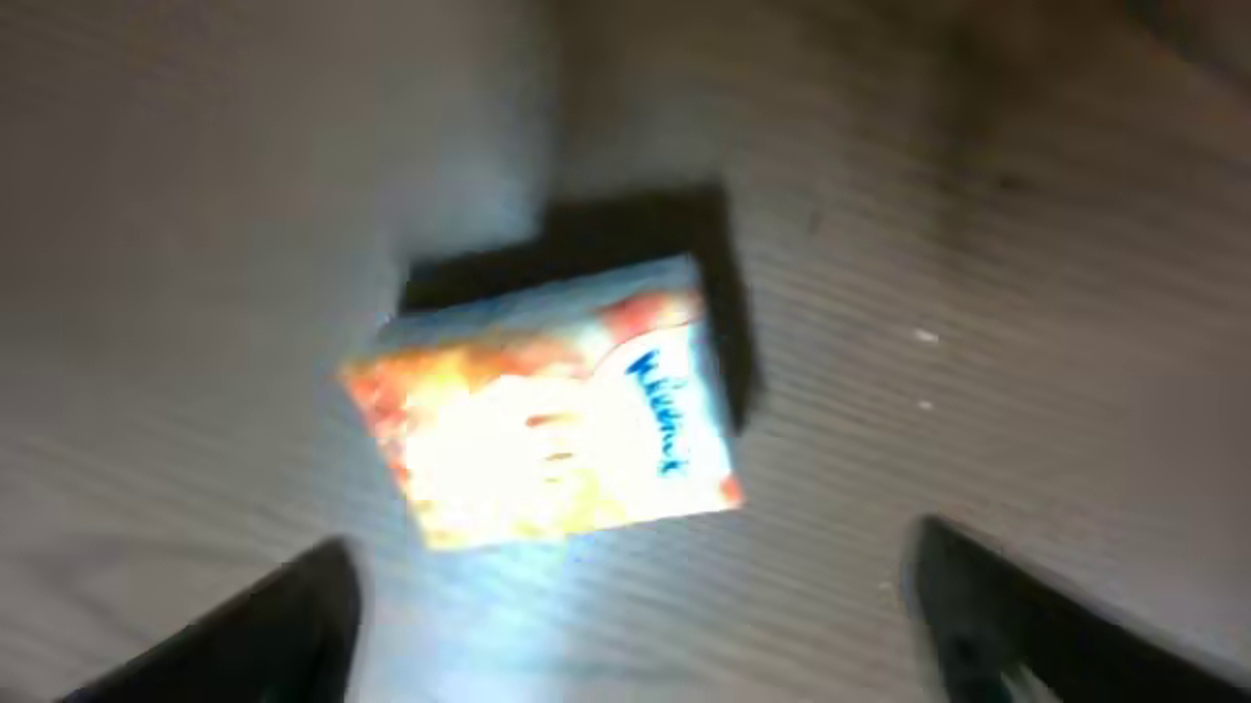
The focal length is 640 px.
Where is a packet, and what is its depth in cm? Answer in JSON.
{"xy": [540, 399], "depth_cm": 12.6}
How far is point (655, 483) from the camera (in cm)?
13.3
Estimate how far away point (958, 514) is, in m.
0.164
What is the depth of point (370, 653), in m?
0.207
